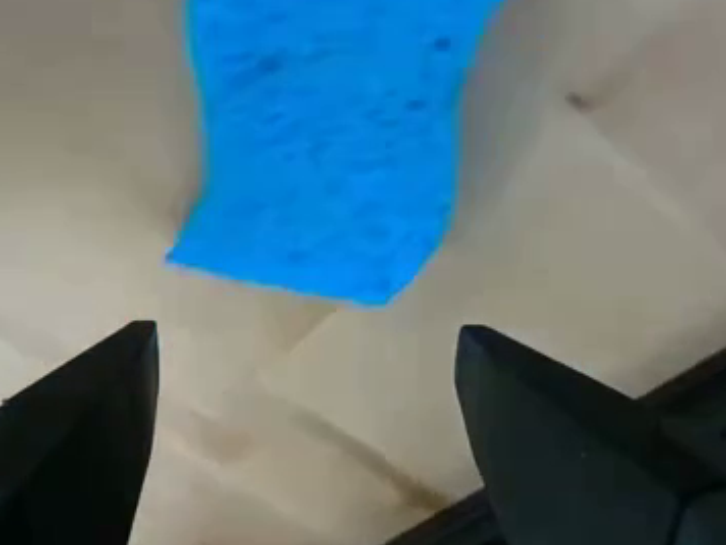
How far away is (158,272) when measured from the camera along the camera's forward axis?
0.660 ft

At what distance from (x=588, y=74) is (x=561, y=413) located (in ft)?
0.392

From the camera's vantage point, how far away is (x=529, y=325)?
0.226 m

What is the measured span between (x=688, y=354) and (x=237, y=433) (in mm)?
158

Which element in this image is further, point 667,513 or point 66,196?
point 66,196

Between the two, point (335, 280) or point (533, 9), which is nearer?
point (533, 9)

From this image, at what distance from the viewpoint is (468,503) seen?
0.277 m

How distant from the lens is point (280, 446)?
254 millimetres

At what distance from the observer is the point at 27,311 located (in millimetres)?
206

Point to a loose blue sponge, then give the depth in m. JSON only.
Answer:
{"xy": [347, 86], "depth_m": 0.156}

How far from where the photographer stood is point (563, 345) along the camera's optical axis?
9.15 inches

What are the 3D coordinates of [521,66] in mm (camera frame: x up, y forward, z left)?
(52, 173, -39)

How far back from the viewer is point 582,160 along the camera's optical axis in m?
0.191

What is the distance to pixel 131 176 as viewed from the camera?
18.1cm

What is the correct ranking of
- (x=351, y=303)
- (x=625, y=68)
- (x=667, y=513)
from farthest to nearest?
(x=351, y=303) > (x=625, y=68) > (x=667, y=513)

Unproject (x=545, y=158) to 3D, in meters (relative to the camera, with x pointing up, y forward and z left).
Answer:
(0.032, 0.190, -0.049)

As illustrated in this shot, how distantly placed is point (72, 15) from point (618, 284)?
17.7cm

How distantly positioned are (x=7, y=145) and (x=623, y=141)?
0.170 meters
